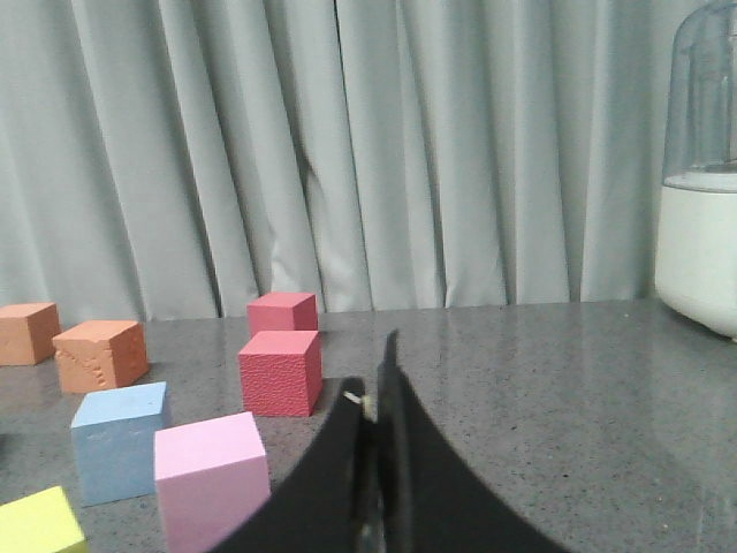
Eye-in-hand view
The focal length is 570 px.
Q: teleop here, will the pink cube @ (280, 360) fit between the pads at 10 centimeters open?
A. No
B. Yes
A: B
